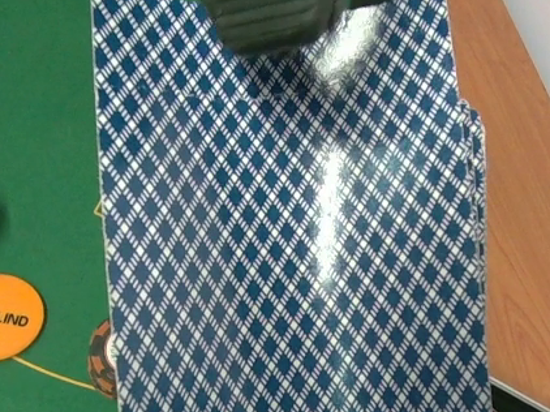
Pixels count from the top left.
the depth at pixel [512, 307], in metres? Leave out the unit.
0.427

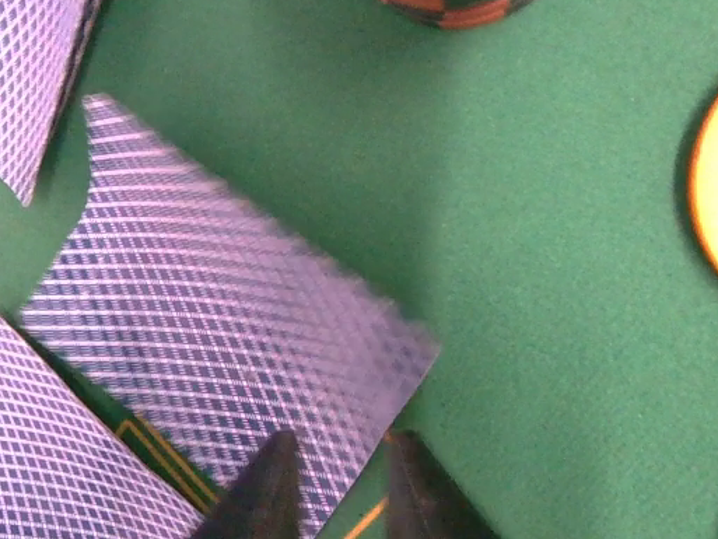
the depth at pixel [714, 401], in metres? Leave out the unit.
0.087

